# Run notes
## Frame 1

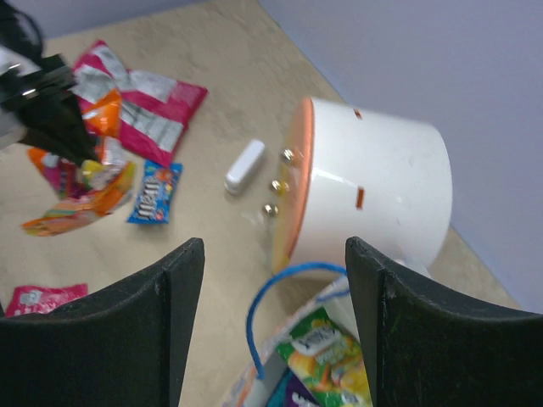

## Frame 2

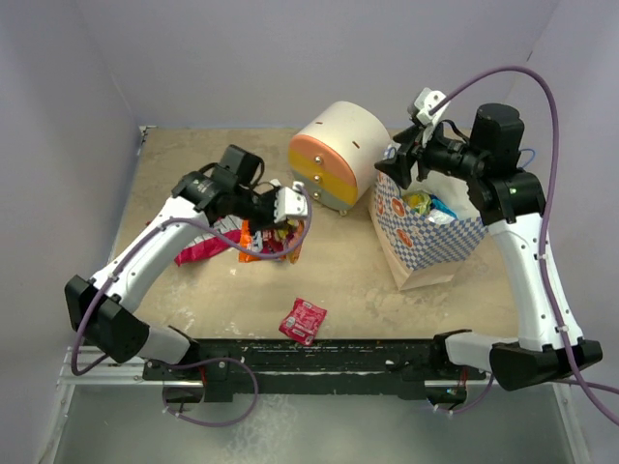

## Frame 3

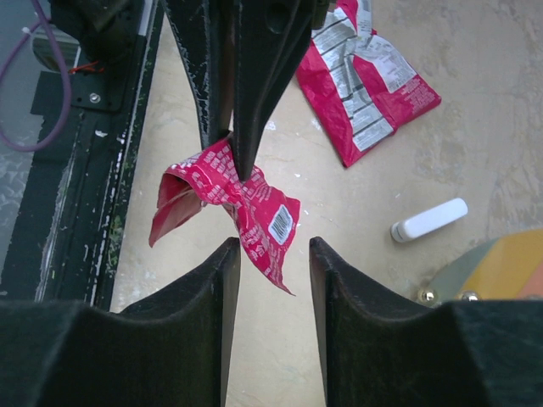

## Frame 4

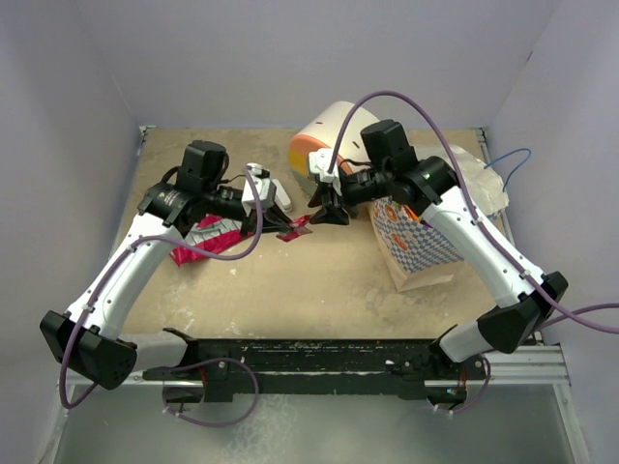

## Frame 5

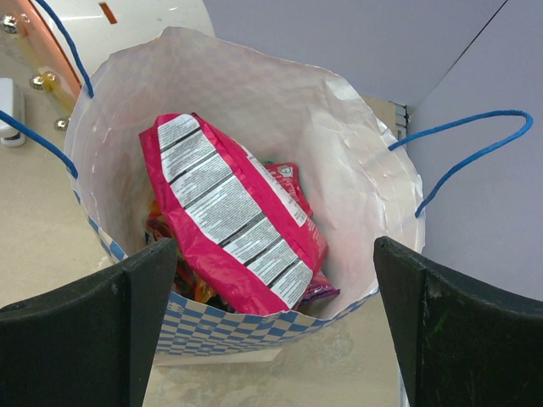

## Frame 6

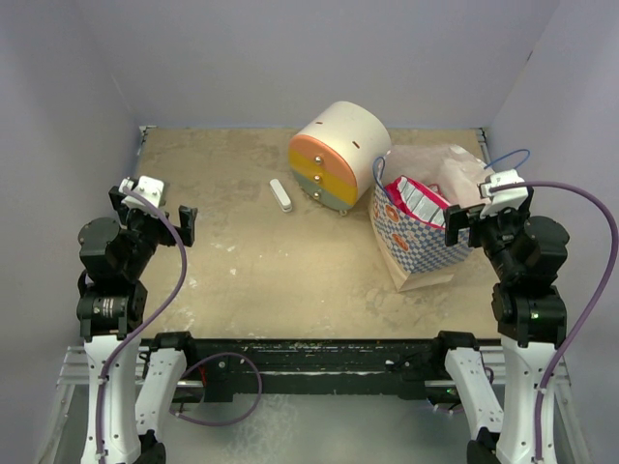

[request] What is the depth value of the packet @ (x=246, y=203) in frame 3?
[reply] 13.7 cm
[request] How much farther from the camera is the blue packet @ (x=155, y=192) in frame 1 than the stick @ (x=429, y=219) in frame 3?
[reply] 9.9 cm
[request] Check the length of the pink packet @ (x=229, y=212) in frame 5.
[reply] 20.9 cm
